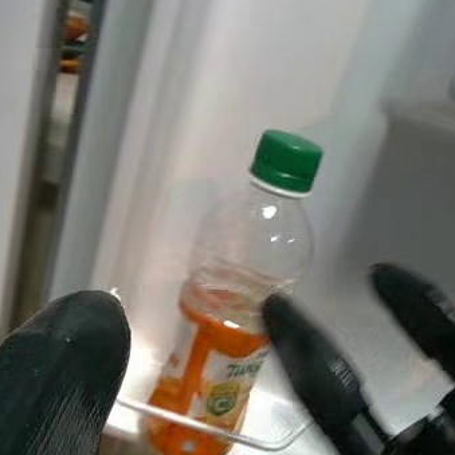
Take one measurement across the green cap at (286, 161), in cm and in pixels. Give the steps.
True size ≈ 2.8 cm
Endpoints: (257, 151), (315, 171)
Apparent size = √((315 − 257)² + (171 − 151)²) = 61 px
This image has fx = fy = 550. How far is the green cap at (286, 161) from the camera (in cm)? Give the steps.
Depth = focal length × true size / apparent size = 550 × 2.8 / 61 = 25.2 cm
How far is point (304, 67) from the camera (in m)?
0.31
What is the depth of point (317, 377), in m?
0.21
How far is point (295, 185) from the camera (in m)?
0.24
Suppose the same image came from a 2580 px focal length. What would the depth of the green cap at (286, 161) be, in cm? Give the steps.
Depth = focal length × true size / apparent size = 2580 × 2.8 / 61 = 118.4 cm
